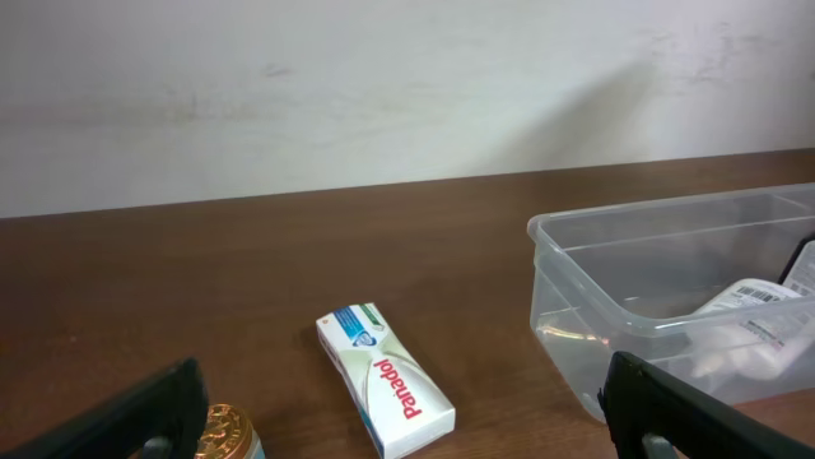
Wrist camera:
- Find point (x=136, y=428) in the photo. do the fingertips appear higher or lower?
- Higher.
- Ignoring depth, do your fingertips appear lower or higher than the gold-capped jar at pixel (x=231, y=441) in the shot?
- Higher.
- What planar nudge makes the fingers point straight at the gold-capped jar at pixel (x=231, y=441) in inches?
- Left by 3.6 in, down by 4.8 in.
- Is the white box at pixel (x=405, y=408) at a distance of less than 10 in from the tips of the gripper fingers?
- Yep.
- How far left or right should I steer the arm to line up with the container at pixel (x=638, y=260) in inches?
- Right by 8.0 in.
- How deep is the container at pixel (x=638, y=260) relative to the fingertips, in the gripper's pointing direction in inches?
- Approximately 9.5 in.
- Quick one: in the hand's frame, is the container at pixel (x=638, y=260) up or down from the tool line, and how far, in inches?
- Down by 4.4 in.
